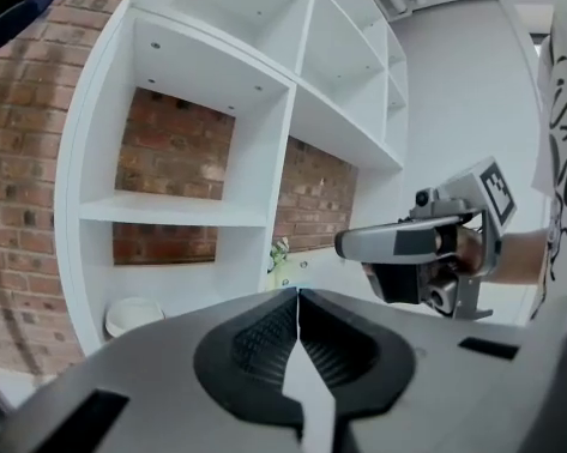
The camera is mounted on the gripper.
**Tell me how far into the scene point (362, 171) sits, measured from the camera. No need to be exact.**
35 inches.

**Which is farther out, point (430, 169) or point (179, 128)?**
Point (430, 169).

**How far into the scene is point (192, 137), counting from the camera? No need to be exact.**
18 inches.

